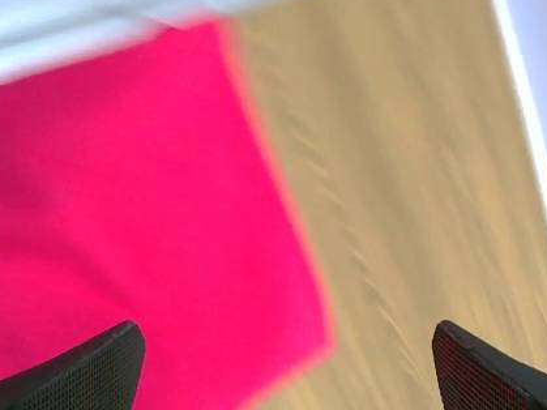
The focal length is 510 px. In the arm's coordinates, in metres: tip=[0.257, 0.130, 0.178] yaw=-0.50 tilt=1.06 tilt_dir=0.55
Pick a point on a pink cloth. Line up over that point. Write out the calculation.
Pink cloth: pixel (69, 201)
Spot straight below the gripper: (107, 305)
Gap right in the image: about -0.019 m
Gap up in the image: about 0.050 m
Image right, in the arm's axes = (cos(yaw), sin(yaw)) = (cos(-0.50), sin(-0.50)) = (0.878, -0.479)
Image up, in the arm's axes = (-sin(yaw), cos(yaw)) = (0.479, 0.878)
Move = gap right * image right + gap up * image up = -0.019 * (0.878, -0.479) + 0.050 * (0.479, 0.878) = (0.007, 0.053) m
New position = tip + move = (0.257, 0.130) + (0.007, 0.053) = (0.264, 0.183) m
Distance to move = sqrt(0.007^2 + 0.053^2) = 0.053 m
Already lined up (within 0.02 m)? 0.053 >= 0.02, so no
